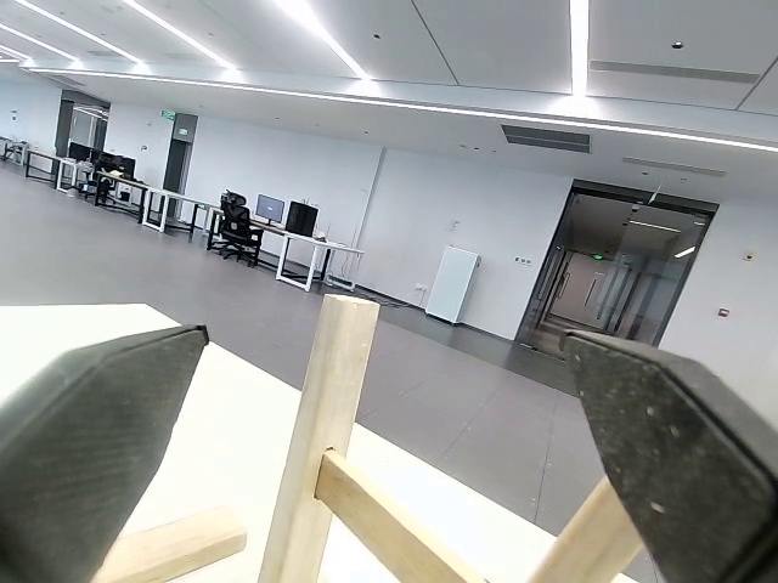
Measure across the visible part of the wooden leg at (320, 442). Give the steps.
Real size: about 3.0 cm
Endpoints: (292, 436), (346, 449)
Apparent size = sqrt((346 - 292)^2 + (449 - 436)^2) = 56 px
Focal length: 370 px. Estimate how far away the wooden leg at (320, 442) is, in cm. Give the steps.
Depth = focal length * real size / apparent size = 370 * 3.0 / 56 = 19.8 cm
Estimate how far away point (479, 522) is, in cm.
42.1
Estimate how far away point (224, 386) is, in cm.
53.9
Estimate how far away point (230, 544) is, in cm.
26.8
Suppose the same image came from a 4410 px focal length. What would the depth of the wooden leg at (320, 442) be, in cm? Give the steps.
Depth = focal length * real size / apparent size = 4410 * 3.0 / 56 = 236.2 cm
